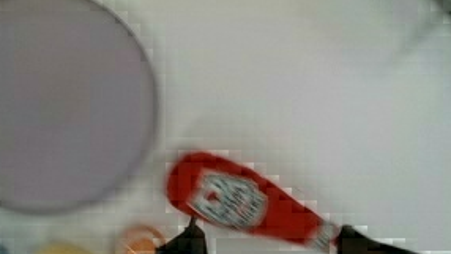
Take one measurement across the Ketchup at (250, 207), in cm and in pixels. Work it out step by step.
True size ≈ 6.2 cm
Edges: (242, 230), (262, 175)
Size in pixels = √((262 - 242)² + (230 - 175)²) = 59 px
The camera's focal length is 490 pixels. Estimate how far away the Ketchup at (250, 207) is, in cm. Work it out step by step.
Distance from the camera = focal length · true size / size in pixels = 490 · 6.2 / 59 = 51.5 cm
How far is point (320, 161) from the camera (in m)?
0.54
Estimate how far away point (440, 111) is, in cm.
54.1
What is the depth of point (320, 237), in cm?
50.9
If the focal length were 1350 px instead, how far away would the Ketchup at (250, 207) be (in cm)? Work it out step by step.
Distance from the camera = focal length · true size / size in pixels = 1350 · 6.2 / 59 = 141.9 cm
